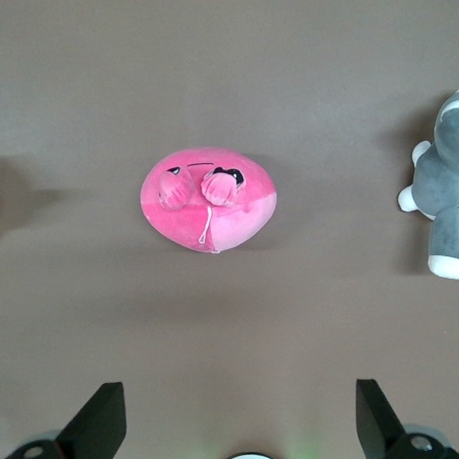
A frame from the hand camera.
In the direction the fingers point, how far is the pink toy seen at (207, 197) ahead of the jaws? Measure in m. about 0.305 m
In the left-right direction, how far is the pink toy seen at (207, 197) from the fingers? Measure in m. 0.056 m left
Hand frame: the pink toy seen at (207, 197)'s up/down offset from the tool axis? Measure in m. 0.081 m up
